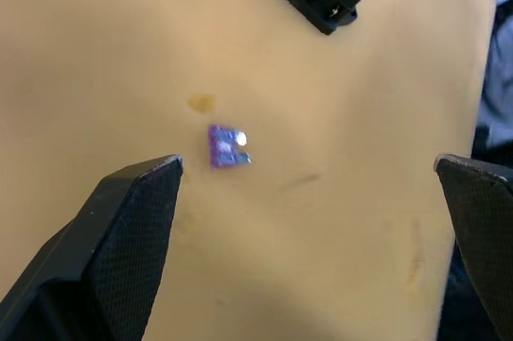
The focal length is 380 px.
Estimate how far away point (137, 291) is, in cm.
7.1
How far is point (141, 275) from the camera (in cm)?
7.3
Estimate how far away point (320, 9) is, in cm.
21.8
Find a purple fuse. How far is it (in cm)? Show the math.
Location: (228, 146)
Opposite edges: (228, 127), (230, 167)
Apparent span = sqrt((230 - 228)^2 + (167 - 127)^2) = 40 px
True span: about 1.7 cm
Depth = focal length * true span / apparent span = 380 * 1.7 / 40 = 16.1 cm
